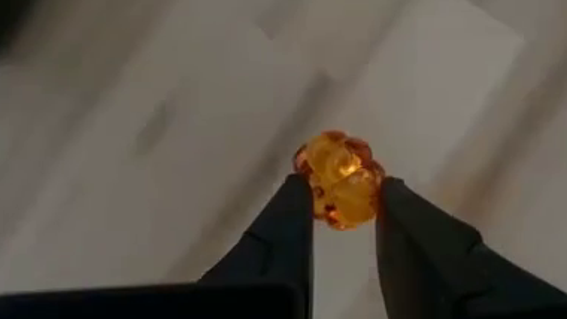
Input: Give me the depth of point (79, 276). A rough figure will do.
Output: 7 inches
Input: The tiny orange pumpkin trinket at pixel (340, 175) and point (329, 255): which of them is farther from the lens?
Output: point (329, 255)
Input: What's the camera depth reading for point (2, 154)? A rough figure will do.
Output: 7 inches
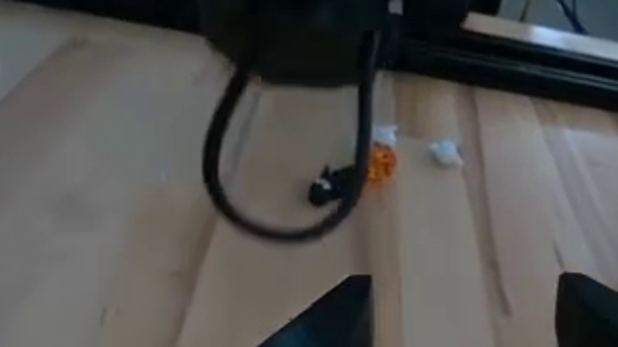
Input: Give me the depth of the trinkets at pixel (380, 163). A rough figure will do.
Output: 14 inches
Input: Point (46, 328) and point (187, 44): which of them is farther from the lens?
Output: point (187, 44)
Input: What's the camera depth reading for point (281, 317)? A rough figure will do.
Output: 11 inches
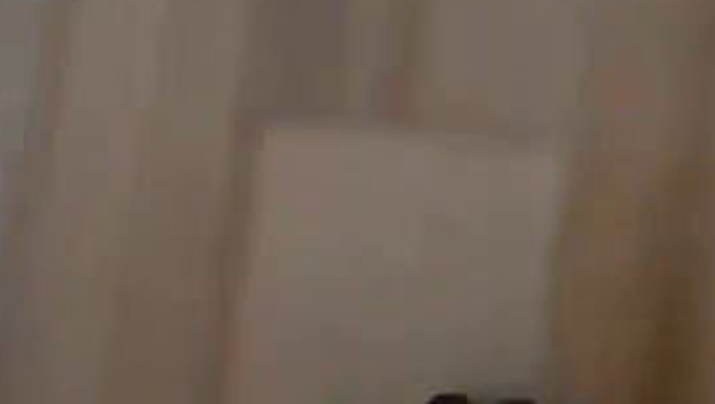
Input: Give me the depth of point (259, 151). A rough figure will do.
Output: 4 inches
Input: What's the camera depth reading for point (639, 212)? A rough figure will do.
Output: 4 inches
